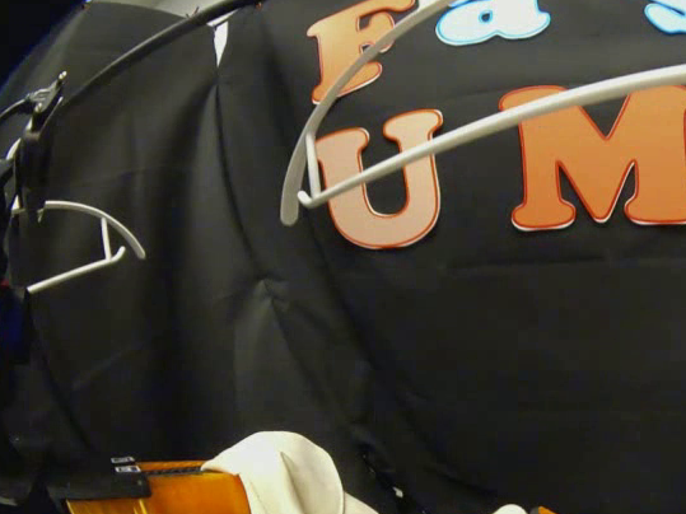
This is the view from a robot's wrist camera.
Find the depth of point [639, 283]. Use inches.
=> The camera is 24.4 inches from point [639, 283].
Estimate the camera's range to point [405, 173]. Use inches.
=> 34.4 inches from the camera.
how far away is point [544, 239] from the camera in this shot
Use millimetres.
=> Depth: 728 millimetres.
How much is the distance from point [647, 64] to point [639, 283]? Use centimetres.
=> approx 51.2 centimetres
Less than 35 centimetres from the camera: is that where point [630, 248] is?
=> no
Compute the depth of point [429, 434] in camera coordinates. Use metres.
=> It's roughly 0.995 metres from the lens.
